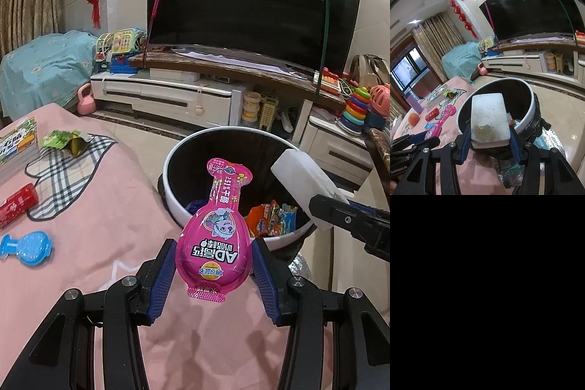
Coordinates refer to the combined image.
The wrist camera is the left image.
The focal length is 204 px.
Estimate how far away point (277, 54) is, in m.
0.856
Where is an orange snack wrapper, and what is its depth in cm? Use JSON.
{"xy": [268, 219], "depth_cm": 28.4}
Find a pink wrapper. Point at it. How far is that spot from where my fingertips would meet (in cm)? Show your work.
Where the fingertips would meet: pixel (212, 244), depth ≈ 13.1 cm
Pink wrapper: pixel (214, 238), depth ≈ 11.0 cm
Ahead = object depth - fingertip depth = 11.0 - 13.1 = -2.1 cm
Right of the fingertips ≈ 0.1 cm
Down from the fingertips ≈ -0.9 cm
Total distance = sqrt(ahead^2 + right^2 + down^2) = sqrt((-2.1)^2 + 0.1^2 + (-0.9)^2) = 2.3 cm
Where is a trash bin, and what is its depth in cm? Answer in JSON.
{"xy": [174, 205], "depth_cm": 19.8}
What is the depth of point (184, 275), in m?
0.105
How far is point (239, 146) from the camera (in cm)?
32.1
